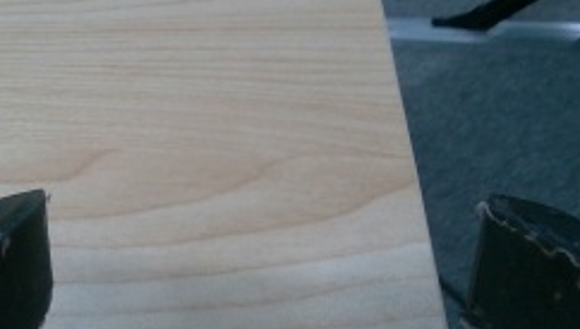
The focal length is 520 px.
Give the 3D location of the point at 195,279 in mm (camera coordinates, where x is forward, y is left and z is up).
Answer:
(127, 24, -29)

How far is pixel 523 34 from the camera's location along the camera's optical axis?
123.6 cm

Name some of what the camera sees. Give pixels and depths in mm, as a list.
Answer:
- grey floor (540,126): 1050 mm

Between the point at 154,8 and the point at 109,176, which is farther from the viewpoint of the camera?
the point at 154,8

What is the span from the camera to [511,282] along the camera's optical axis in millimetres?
89

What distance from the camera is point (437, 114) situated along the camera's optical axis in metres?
1.058

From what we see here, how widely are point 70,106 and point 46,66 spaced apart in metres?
0.026

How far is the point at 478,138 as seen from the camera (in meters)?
1.022

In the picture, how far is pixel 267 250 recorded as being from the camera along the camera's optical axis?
135 mm

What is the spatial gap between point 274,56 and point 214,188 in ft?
0.214

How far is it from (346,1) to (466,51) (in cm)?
104.3

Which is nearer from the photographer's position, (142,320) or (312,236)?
(142,320)

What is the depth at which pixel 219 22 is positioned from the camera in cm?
20.4

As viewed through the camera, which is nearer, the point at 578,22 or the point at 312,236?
the point at 312,236

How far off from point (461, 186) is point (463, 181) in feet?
0.043

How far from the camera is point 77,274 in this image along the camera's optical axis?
12.5 cm

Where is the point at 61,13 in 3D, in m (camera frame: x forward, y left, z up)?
(0.203, 0.093, 0.062)

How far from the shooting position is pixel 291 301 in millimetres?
126
